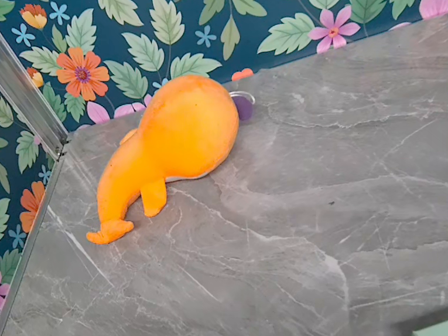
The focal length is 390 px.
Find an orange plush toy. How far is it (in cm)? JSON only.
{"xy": [178, 146], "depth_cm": 44.2}
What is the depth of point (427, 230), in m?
0.334
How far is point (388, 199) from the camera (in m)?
0.365
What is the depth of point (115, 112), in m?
0.688
